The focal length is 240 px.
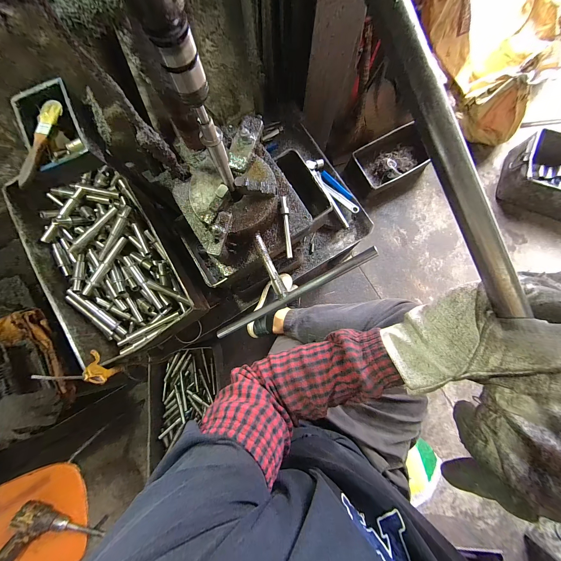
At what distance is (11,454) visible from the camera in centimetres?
110.6

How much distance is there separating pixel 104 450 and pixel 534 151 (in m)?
3.079

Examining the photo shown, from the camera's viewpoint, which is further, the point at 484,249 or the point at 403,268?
the point at 403,268

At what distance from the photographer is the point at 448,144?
6.67 inches

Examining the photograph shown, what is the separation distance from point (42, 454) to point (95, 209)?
53.59 inches

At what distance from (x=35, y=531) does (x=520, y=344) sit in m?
1.454

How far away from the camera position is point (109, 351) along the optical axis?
2.271 feet

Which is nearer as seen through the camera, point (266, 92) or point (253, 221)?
point (253, 221)

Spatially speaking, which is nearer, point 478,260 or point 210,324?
point 478,260

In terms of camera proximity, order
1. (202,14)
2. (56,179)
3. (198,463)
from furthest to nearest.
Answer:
1. (202,14)
2. (56,179)
3. (198,463)

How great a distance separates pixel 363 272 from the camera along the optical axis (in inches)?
56.32

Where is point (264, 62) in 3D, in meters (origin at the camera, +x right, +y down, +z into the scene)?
(-0.068, -0.946, 1.026)

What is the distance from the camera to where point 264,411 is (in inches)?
10.53

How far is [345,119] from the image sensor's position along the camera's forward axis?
1.441 metres

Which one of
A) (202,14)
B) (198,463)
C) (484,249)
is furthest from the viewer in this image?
(202,14)

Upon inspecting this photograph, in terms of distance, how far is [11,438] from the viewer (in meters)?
0.726

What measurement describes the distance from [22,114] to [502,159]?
2.412 metres

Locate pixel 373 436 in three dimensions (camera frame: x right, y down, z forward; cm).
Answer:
(18.6, 31.0, 47.0)

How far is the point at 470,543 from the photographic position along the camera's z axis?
3.815ft

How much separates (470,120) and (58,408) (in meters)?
2.626

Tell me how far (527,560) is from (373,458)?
5.617 feet

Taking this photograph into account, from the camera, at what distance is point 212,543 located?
0.155 m

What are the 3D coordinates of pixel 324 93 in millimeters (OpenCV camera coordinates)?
(197, -836, 1055)
